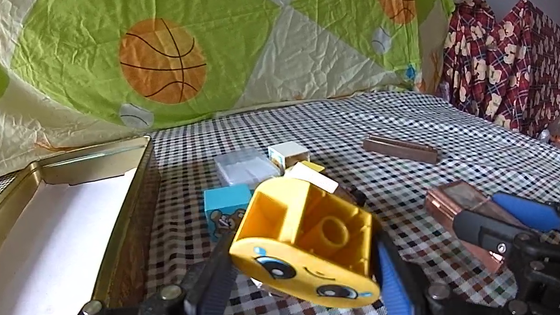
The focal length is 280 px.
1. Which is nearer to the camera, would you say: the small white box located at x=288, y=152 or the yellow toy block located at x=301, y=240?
the yellow toy block
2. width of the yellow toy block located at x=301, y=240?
0.052 m
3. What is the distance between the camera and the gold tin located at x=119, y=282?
0.125 m
